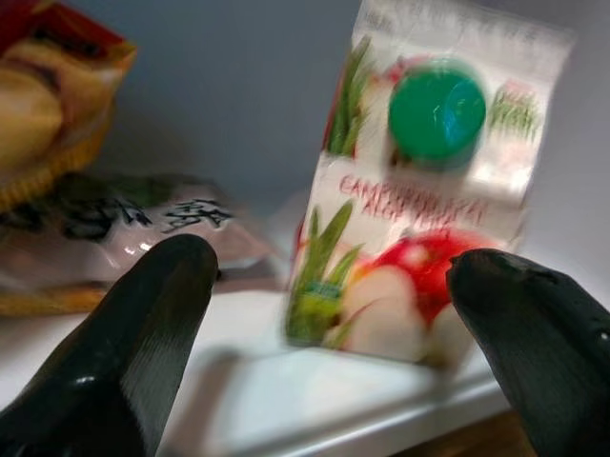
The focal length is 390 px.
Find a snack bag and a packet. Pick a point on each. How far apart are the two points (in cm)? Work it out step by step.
Snack bag: pixel (64, 64), depth: about 12.3 cm
Packet: pixel (435, 130), depth: about 13.1 cm
Offset in the image plane: about 12.3 cm
Depth offset = 13.1 - 12.3 = 0.8 cm
Straight-line distance = sqrt(offset in the image plane^2 + depth offset^2) = sqrt(12.3^2 + 0.8^2) = 12.3 cm
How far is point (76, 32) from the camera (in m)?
0.135
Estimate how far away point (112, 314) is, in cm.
6.4
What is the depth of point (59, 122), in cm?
12.2
